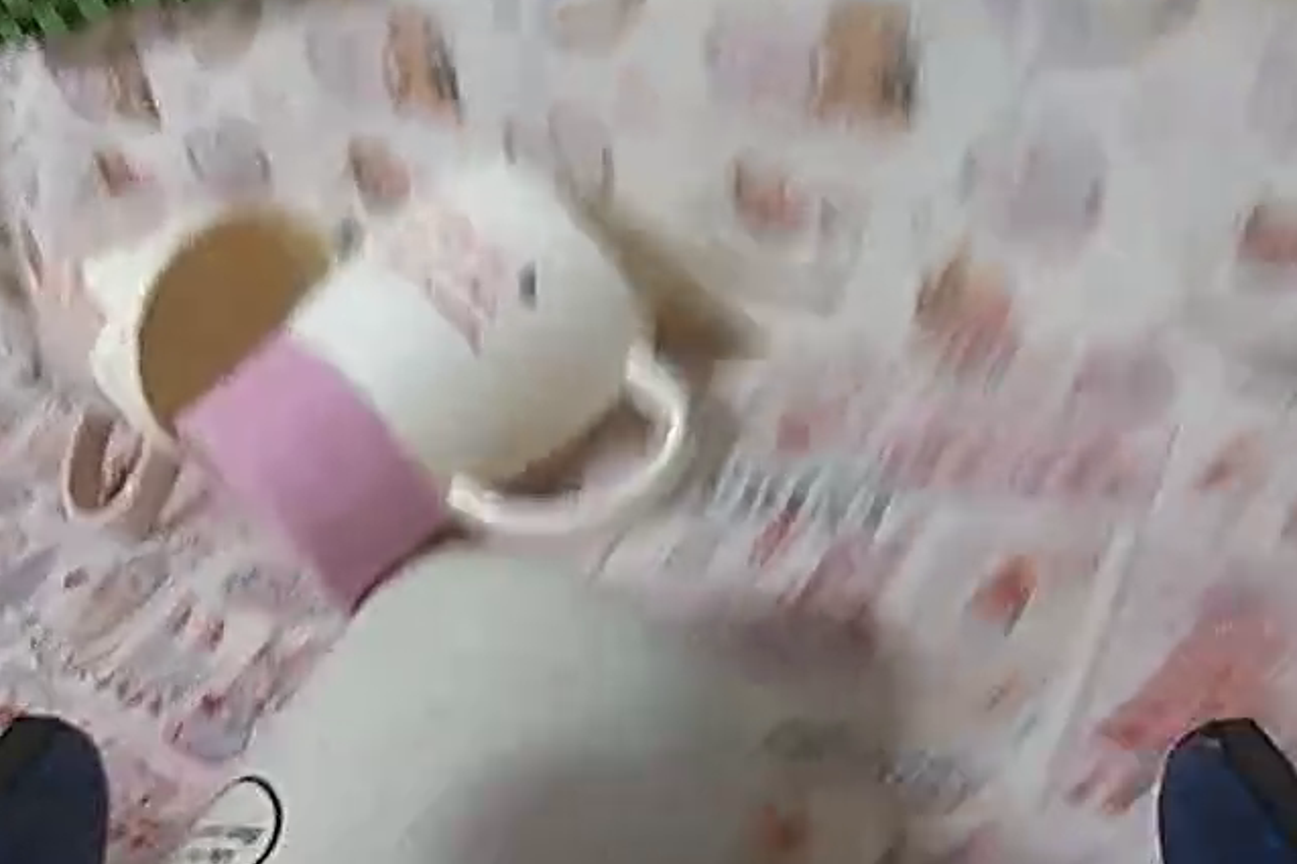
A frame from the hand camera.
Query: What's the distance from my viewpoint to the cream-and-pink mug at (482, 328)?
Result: 298 millimeters.
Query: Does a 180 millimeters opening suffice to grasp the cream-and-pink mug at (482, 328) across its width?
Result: yes
